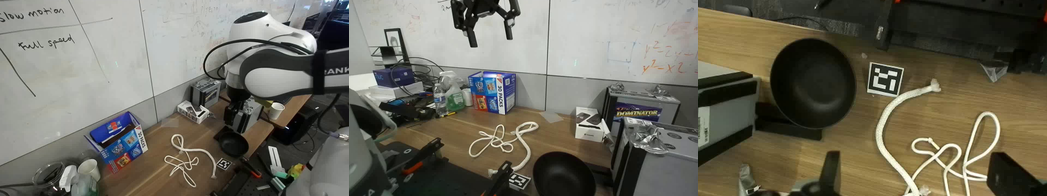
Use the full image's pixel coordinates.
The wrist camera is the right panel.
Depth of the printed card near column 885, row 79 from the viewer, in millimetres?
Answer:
544
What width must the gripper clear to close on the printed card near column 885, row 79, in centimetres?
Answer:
6.7
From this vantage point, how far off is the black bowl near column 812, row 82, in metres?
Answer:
0.582
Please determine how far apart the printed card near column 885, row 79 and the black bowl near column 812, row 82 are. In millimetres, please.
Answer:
154
